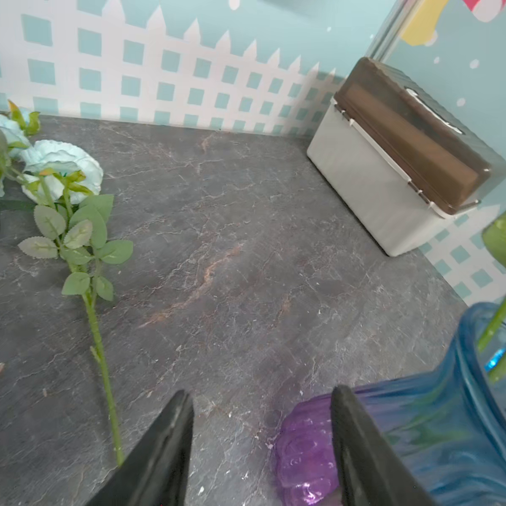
how much further does the gripper need to advance to be level with the stem located at <86, 297>
In mm, please. Answer: 159
Is the gripper to the left of the stem located at <86, 297> in the image? Reply YES or NO. Answer: NO
